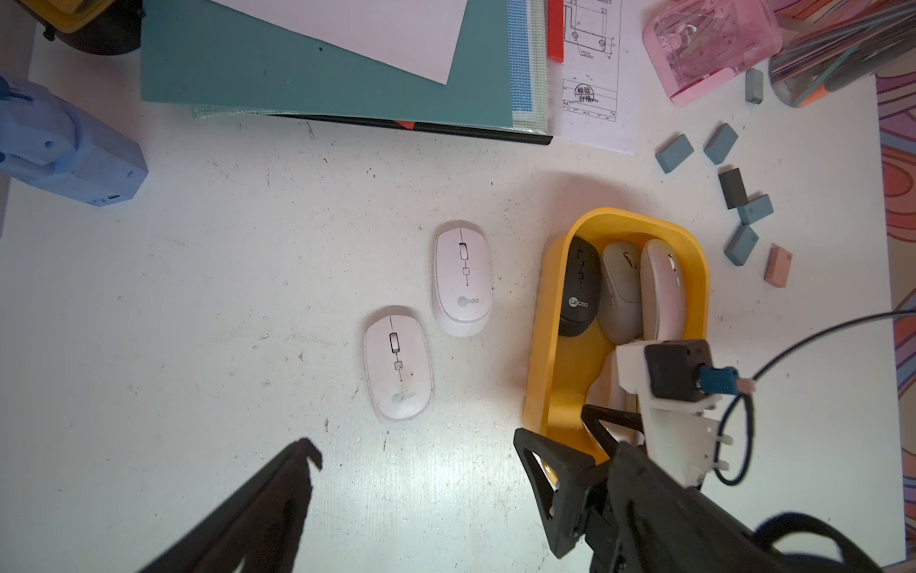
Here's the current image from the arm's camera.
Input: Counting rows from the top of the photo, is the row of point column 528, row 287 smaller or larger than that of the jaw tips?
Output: Smaller.
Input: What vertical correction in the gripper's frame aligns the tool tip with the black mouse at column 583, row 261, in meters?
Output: 0.044 m down.
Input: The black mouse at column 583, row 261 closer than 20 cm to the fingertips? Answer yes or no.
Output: No.
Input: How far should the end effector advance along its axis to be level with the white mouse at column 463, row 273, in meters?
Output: 0.211 m forward.
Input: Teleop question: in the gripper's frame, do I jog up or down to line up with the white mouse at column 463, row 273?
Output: Down.
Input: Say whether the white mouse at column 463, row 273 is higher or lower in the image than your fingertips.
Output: Higher.
